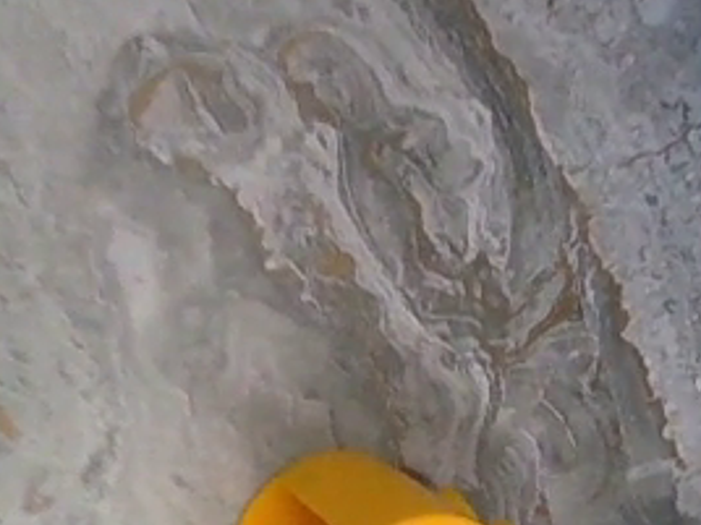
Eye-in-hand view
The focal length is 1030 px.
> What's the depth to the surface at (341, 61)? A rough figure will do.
~18 centimetres.
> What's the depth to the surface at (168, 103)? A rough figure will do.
~16 centimetres.
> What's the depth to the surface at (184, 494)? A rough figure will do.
~18 centimetres.
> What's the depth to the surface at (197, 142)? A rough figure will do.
~17 centimetres.
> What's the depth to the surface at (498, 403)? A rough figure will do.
~20 centimetres.
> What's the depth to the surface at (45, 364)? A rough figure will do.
~16 centimetres.
